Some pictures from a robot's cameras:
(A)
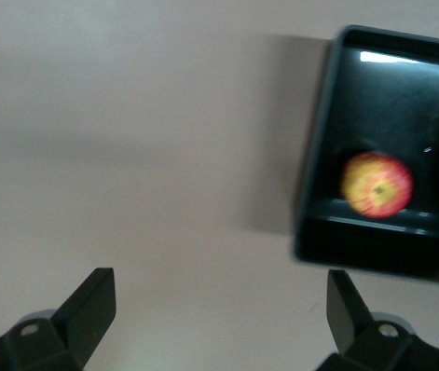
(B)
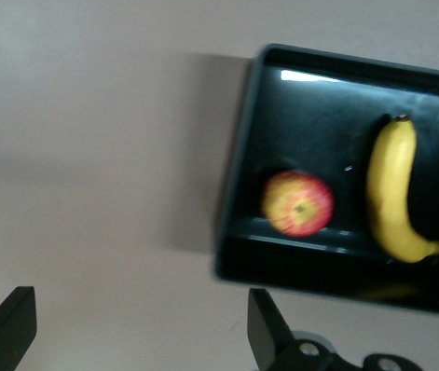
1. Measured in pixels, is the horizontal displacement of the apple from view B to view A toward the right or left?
Right.
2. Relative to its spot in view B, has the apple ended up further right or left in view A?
Right.
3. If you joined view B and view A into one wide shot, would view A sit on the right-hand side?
No.
